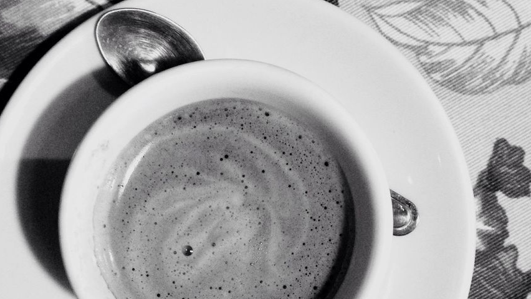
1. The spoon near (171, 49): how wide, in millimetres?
22 mm.
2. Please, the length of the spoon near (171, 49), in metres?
0.108 m.
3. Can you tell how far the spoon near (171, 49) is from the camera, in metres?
0.298 m.
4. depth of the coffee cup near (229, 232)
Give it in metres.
0.304 m.
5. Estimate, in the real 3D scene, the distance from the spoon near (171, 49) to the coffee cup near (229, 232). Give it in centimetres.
5.5 cm.
